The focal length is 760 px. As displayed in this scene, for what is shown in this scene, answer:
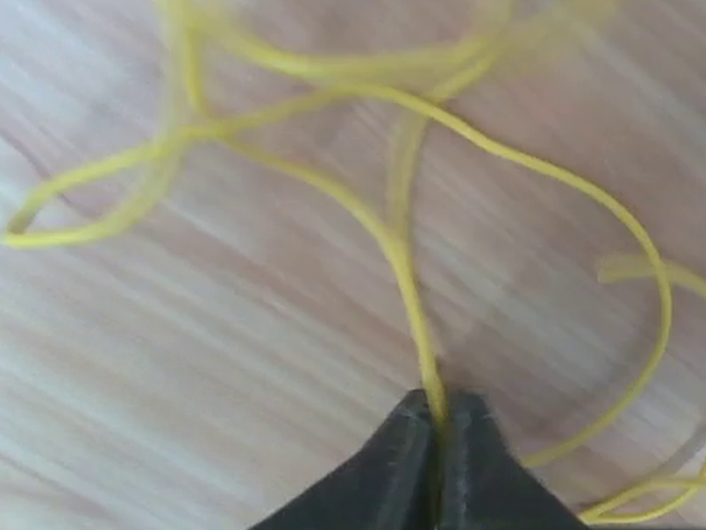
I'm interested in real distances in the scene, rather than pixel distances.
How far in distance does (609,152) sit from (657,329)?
3.6 centimetres

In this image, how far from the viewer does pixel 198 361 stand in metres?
0.151

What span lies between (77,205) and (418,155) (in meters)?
0.060

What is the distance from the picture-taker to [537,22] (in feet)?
0.397

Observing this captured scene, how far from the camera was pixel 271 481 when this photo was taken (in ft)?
0.525

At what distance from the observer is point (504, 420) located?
14.9cm

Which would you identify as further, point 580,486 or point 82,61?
point 580,486

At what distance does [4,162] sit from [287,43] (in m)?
0.053

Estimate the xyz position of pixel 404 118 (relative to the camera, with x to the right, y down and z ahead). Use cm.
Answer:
(0.9, -2.4, 12.9)

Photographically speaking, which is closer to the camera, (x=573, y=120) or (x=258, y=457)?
(x=573, y=120)

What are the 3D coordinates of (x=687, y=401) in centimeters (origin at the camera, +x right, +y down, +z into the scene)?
(6.7, 2.7, 14.3)

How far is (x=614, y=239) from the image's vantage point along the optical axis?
0.133 meters

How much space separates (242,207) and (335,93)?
2.6 centimetres

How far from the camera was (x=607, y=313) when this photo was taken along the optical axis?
13.8 cm

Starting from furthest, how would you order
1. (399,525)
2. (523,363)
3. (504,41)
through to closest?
1. (523,363)
2. (504,41)
3. (399,525)

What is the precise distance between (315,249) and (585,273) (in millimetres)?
49

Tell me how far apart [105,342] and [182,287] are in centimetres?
2.0

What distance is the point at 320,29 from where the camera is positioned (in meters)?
0.126

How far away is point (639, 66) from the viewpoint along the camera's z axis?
121mm

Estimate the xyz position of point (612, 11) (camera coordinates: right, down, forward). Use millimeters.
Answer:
(41, -40, 119)

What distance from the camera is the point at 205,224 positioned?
0.460 ft

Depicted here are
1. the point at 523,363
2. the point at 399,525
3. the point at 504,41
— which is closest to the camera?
the point at 399,525

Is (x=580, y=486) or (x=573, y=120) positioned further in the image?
(x=580, y=486)
